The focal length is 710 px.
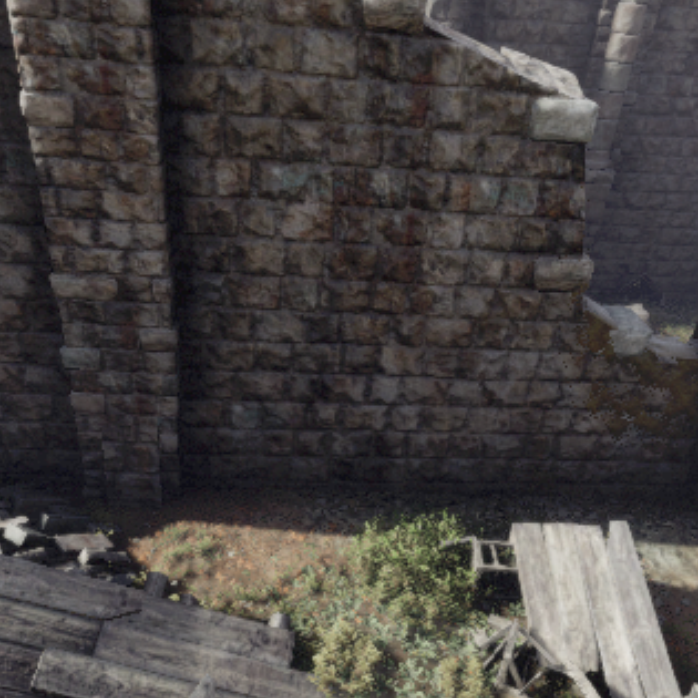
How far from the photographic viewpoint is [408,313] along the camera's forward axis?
9.31 metres

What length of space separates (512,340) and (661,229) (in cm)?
1155

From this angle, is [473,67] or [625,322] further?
[625,322]

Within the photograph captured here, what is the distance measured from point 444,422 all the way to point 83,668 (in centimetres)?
559

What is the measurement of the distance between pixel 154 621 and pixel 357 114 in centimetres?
587

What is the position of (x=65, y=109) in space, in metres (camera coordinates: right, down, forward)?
(-2.87, -2.43, 7.53)

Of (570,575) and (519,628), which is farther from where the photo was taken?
(570,575)

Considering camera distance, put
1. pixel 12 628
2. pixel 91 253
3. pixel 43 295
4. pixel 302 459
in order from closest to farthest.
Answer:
pixel 12 628 < pixel 91 253 < pixel 43 295 < pixel 302 459

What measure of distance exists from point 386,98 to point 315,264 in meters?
2.14

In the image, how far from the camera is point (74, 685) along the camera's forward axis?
6.56 meters

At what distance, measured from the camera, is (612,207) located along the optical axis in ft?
60.6

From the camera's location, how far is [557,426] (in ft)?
33.9

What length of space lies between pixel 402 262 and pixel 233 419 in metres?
3.29

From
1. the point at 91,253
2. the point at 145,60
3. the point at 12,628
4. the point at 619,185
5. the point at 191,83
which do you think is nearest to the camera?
the point at 12,628

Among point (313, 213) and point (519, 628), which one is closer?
point (519, 628)

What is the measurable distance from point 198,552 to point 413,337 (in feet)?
13.2

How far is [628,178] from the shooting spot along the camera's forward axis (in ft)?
59.4

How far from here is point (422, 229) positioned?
8.74 m

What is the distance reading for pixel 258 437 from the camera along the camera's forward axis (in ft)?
33.5

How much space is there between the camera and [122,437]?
967 centimetres

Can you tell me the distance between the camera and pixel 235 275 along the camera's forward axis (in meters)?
8.96

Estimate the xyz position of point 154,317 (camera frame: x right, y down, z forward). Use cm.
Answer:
(-234, -37, 876)

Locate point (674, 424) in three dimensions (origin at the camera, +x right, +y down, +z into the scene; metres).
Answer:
(4.94, 1.14, 10.40)
